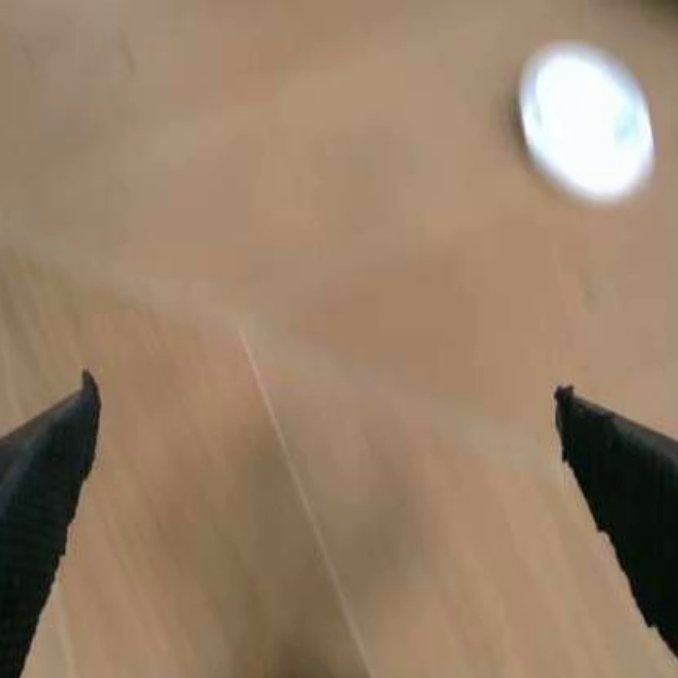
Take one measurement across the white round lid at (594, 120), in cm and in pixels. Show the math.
True size ≈ 9.6 cm
Edges: (523, 134), (647, 110)
Size in pixels = √((647 - 523)² + (134 - 110)²) = 126 px
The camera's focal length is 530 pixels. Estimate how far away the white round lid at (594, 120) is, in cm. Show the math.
Depth = focal length × true size / size in pixels = 530 × 9.6 / 126 = 40.4 cm
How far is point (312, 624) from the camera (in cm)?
28.2
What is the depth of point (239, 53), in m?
0.42
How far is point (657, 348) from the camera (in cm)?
33.7
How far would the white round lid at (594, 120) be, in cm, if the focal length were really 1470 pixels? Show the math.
Depth = focal length × true size / size in pixels = 1470 × 9.6 / 126 = 112.0 cm
